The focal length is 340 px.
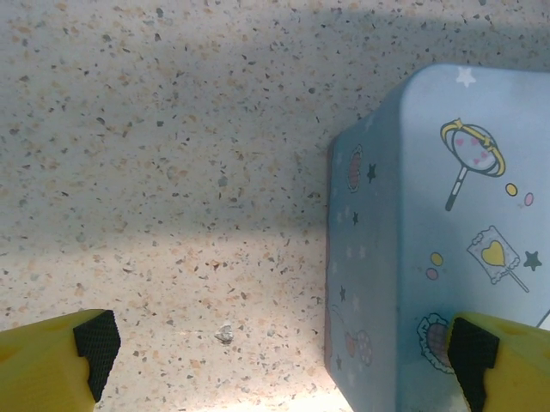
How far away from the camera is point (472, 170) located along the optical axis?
0.304 feet

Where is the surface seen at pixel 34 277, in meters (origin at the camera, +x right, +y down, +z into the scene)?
(-0.104, 0.031, 0.144)

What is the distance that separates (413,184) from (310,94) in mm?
91

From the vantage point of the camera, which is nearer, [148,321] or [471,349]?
[471,349]

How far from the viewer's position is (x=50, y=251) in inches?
5.71

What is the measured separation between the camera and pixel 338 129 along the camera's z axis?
0.544 ft

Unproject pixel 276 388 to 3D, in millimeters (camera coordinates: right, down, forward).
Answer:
(1, 87, 158)

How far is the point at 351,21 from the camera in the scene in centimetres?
16.8

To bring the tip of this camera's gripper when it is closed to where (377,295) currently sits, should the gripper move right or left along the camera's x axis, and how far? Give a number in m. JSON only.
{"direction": "right", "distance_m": 0.030}

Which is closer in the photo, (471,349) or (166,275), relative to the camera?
(471,349)

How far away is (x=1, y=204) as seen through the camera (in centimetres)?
14.2

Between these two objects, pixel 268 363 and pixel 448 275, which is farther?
pixel 268 363

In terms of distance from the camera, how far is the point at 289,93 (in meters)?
0.163

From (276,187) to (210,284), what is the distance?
55mm

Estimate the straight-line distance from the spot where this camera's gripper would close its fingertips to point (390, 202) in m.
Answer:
0.047

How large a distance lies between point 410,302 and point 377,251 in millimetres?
19

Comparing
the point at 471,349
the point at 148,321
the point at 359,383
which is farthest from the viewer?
the point at 148,321

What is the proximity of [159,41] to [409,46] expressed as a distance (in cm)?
12.5

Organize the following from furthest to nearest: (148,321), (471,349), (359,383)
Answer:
1. (148,321)
2. (359,383)
3. (471,349)

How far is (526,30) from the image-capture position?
0.184 metres

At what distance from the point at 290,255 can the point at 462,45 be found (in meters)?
0.146

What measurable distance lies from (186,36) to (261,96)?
44mm

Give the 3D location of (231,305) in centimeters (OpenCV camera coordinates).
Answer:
(-2.0, 4.7, 15.6)

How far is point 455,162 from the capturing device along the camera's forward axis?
9.2 cm

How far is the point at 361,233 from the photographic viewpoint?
0.117 meters

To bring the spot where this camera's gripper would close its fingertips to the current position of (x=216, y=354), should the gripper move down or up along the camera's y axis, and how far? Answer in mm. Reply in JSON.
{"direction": "down", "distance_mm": 35}

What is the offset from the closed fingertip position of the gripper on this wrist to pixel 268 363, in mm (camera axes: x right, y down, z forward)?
(-4, 41, 65)
